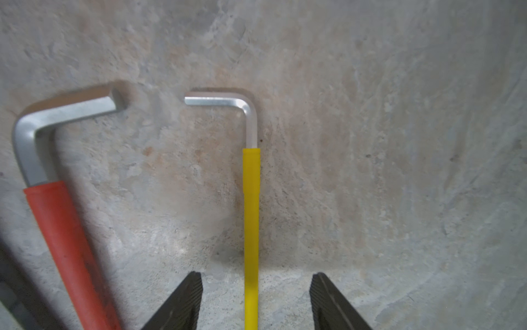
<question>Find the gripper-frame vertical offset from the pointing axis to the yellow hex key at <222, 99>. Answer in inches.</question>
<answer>Move 3.0 inches up.</answer>
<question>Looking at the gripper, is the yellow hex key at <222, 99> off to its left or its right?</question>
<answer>Left, I think.</answer>
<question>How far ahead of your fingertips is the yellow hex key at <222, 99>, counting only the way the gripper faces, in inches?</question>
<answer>1.5 inches forward.</answer>
